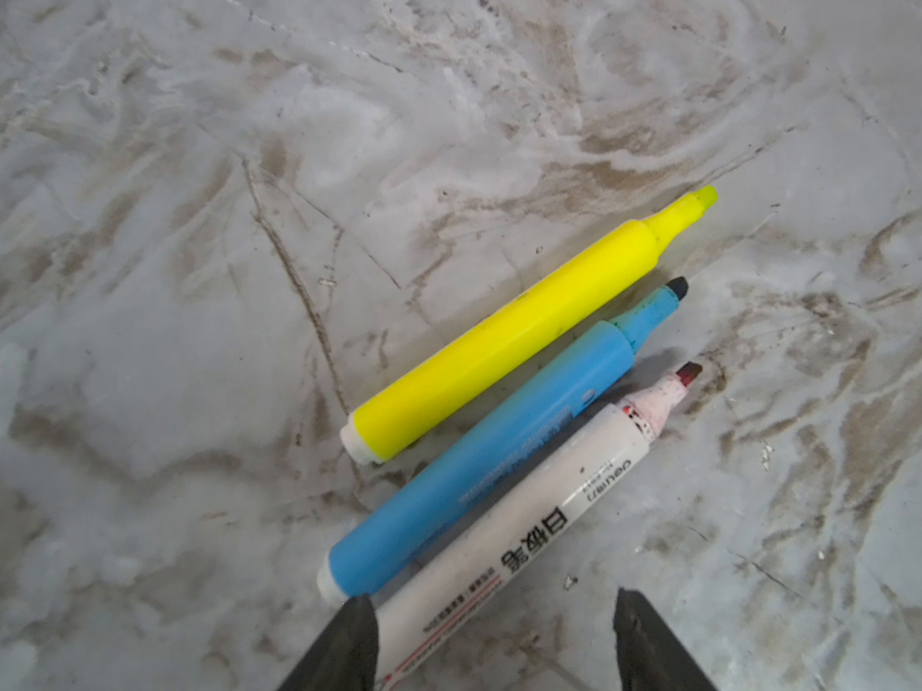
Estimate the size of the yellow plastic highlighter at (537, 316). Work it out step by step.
Real span ≈ 12.3 cm
Opposite edges: (347, 451), (715, 191)
Span in the image = √((715 - 347)² + (451 - 191)²) = 451 px
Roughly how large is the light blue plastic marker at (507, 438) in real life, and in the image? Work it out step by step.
Real span ≈ 12.1 cm
Opposite edges: (323, 596), (687, 286)
Span in the image = √((687 - 323)² + (596 - 286)²) = 478 px
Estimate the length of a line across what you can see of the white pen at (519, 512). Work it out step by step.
Real span ≈ 1.5 cm
Opposite edges: (504, 496), (548, 543)
Span in the image = √((548 - 504)² + (543 - 496)²) = 64 px
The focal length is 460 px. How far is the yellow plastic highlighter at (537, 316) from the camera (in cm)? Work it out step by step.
Distance = focal length × real span / span in the image = 460 × 12.3 / 451 = 12.5 cm
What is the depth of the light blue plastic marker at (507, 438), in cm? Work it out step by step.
Distance = focal length × real span / span in the image = 460 × 12.1 / 478 = 11.6 cm
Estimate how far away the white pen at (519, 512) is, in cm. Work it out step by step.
Distance = focal length × real span / span in the image = 460 × 1.5 / 64 = 10.8 cm
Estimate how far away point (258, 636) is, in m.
0.123
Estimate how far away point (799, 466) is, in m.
0.127
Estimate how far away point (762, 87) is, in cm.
14.6
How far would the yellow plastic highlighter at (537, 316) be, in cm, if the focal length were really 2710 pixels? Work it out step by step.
Distance = focal length × real span / span in the image = 2710 × 12.3 / 451 = 73.9 cm
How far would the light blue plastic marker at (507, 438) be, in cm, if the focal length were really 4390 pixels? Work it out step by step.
Distance = focal length × real span / span in the image = 4390 × 12.1 / 478 = 111.1 cm
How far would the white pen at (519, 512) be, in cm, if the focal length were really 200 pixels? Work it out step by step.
Distance = focal length × real span / span in the image = 200 × 1.5 / 64 = 4.7 cm
